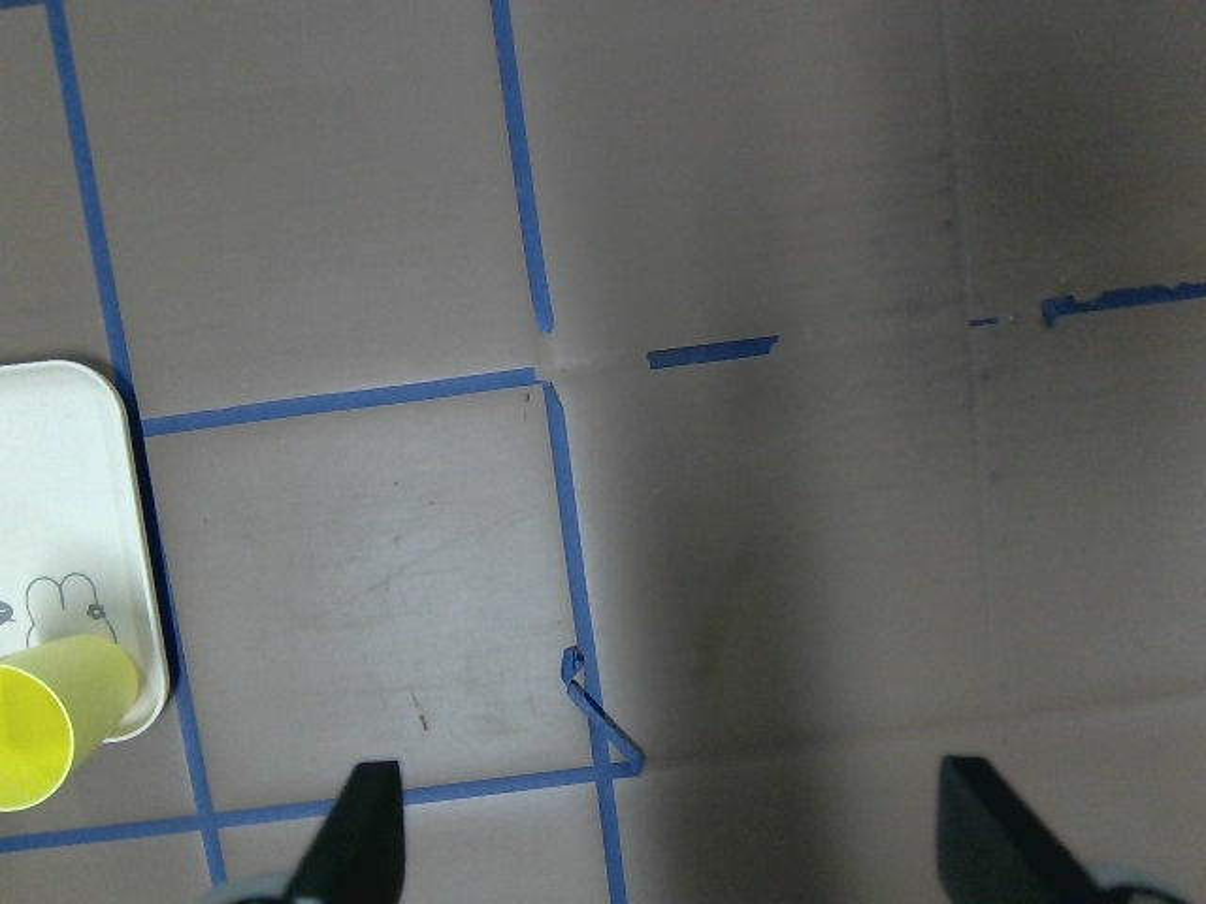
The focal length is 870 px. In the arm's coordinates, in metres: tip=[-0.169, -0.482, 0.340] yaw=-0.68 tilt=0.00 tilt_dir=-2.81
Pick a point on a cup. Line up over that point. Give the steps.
Cup: at (68, 688)
Spot straight below the gripper: (631, 490)
Offset right in the image ~ -0.288 m
Offset up in the image ~ -0.088 m
Image right, in the arm's axes = (cos(yaw), sin(yaw)) = (cos(-0.68), sin(-0.68)) = (0.778, -0.629)
Image up, in the arm's axes = (-sin(yaw), cos(yaw)) = (0.629, 0.778)
Move = offset right * image right + offset up * image up = -0.288 * (0.778, -0.629) + (-0.088) * (0.629, 0.778) = (-0.279, 0.113) m
Goal = tip + move = (-0.169, -0.482) + (-0.279, 0.113) = (-0.448, -0.369) m
Distance to move = sqrt((-0.279)**2 + 0.113**2) = 0.301 m
Lined up before moving (within 0.02 m)? 0.301 >= 0.02, so no
